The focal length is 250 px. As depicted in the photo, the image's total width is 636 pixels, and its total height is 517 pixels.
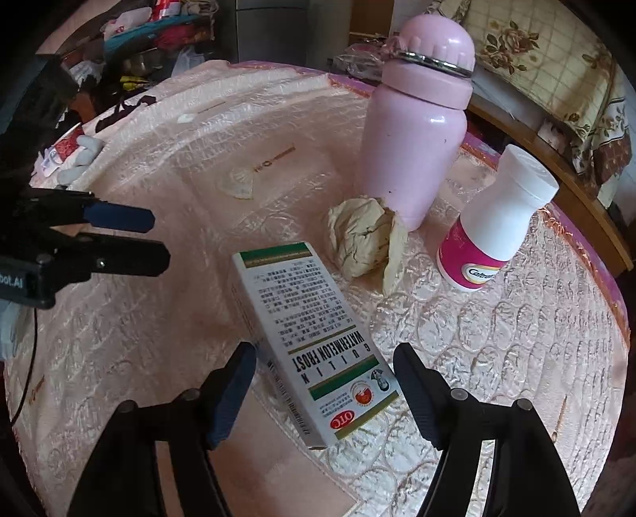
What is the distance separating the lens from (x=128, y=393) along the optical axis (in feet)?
0.370

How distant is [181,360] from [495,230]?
21.0 centimetres

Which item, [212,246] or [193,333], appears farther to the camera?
[212,246]

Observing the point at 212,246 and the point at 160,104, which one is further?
the point at 160,104

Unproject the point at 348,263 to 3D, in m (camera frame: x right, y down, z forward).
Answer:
(0.016, -0.010, 0.149)

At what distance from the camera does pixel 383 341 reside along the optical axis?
0.146 m

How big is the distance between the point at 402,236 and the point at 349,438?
0.399ft

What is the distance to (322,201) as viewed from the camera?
205 millimetres

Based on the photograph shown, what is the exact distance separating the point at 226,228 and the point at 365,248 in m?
0.114

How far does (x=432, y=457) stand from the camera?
10.8 cm

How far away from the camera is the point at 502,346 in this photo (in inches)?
5.71

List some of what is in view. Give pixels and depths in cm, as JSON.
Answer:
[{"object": "crumpled paper", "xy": [366, 242], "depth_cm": 13.9}, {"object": "medicine box", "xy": [313, 341], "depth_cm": 11.2}, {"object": "flask", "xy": [413, 131], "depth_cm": 11.5}, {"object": "small bottle", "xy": [493, 222], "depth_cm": 11.6}]

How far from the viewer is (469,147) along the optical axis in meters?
0.307

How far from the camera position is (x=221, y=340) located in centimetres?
13.9

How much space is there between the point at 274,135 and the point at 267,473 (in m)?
0.338

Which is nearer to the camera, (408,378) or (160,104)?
(408,378)

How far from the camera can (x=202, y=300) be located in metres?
0.152

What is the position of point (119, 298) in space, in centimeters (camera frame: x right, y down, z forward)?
(-16.3, 1.5, 14.7)
